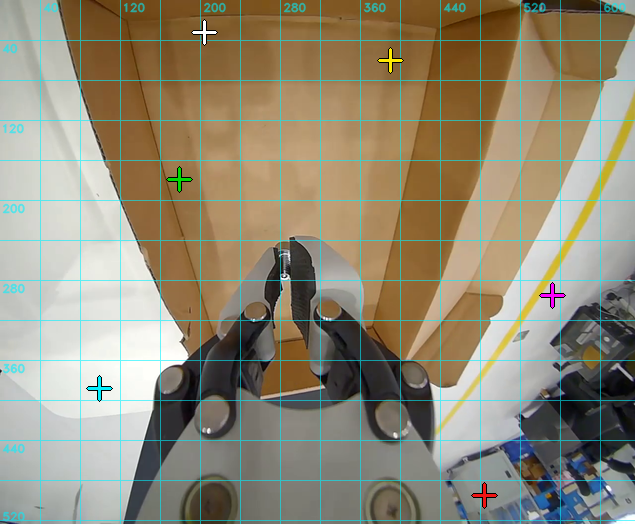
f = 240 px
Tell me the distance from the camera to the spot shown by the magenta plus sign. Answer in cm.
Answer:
The camera is separated from the spot shown by the magenta plus sign by 161.0 cm.
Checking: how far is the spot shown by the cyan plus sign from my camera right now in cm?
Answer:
The camera sees the spot shown by the cyan plus sign at a depth of 30.3 cm.
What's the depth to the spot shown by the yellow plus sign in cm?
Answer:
In this image, the depth of the spot shown by the yellow plus sign is roughly 16.3 cm.
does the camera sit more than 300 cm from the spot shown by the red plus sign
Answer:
Yes
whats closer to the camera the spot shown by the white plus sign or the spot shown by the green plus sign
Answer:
Between the spot shown by the white plus sign and the spot shown by the green plus sign, the one closer to the camera is the spot shown by the white plus sign.
